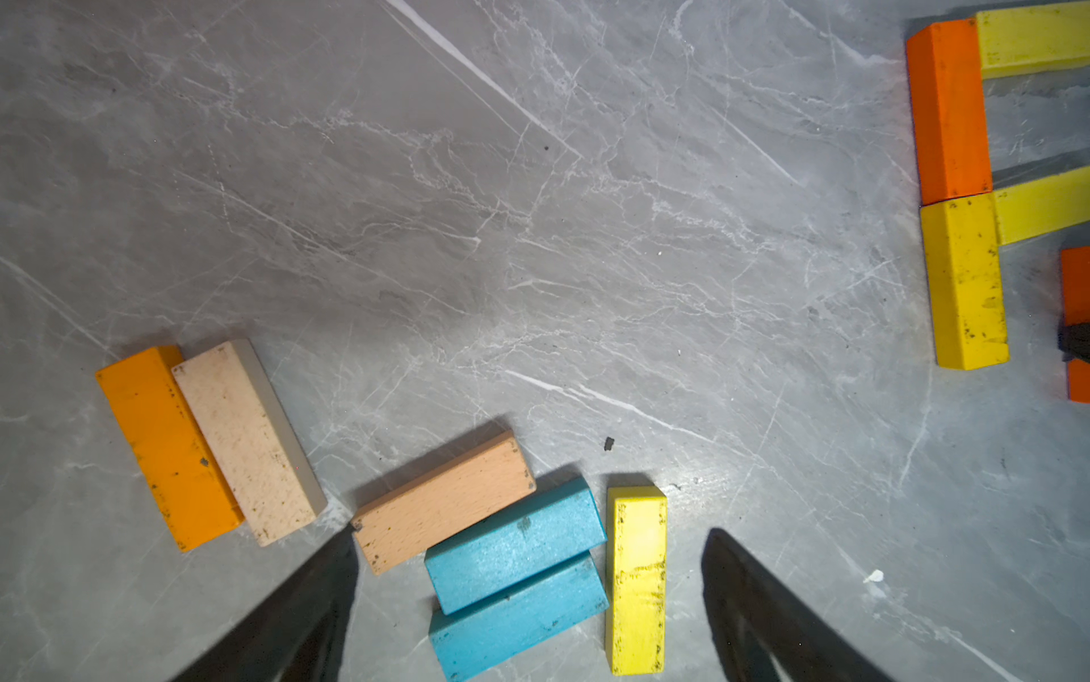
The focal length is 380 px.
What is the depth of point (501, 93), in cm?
19.9
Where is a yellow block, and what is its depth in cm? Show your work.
Position in the image: (637, 579)
Opposite edges: (607, 580), (666, 581)
Size in pixels = √((666 - 607)² + (581 - 580)²) = 59 px
True size ≈ 3.2 cm
Distance from the camera = focal length × true size / size in pixels = 380 × 3.2 / 59 = 20.6 cm
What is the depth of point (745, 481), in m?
0.220
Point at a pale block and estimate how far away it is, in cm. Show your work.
Position in the image: (252, 446)
Opposite edges: (208, 351), (296, 528)
Size in pixels = √((296 - 208)² + (528 - 351)²) = 198 px
True size ≈ 8.8 cm
Distance from the camera = focal length × true size / size in pixels = 380 × 8.8 / 198 = 16.9 cm
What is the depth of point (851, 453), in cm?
22.6
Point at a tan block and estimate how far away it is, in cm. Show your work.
Position in the image: (442, 502)
Opposite edges: (427, 473), (458, 532)
Size in pixels = √((458 - 427)² + (532 - 473)²) = 67 px
True size ≈ 3.2 cm
Distance from the camera = focal length × true size / size in pixels = 380 × 3.2 / 67 = 18.1 cm
